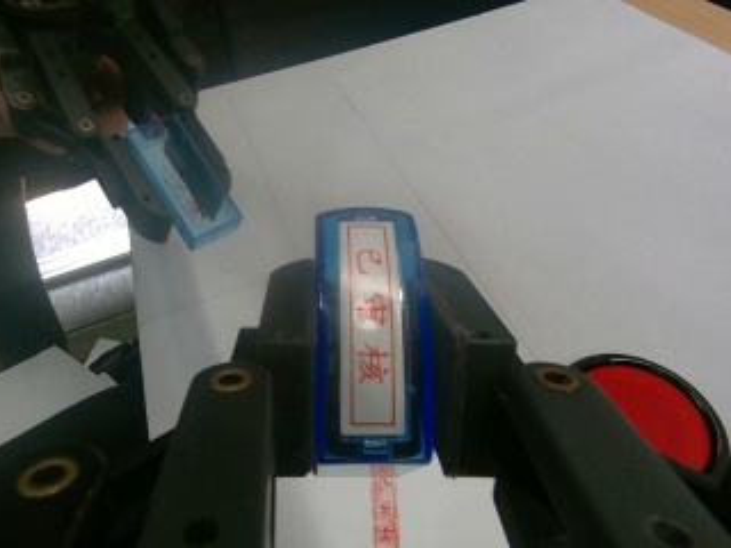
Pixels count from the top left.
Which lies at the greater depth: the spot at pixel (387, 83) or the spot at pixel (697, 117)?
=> spot at pixel (387, 83)
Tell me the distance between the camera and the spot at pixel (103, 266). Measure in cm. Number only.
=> 126.2
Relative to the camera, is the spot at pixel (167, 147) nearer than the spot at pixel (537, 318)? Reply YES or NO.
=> YES.
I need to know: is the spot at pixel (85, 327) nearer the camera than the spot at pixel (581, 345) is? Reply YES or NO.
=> NO.
